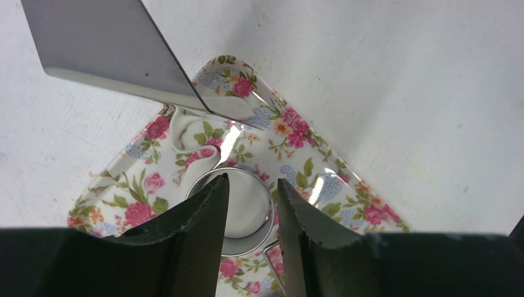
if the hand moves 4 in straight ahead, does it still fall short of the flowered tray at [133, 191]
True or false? False.
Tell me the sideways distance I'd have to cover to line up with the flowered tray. Left: 4.4 in.
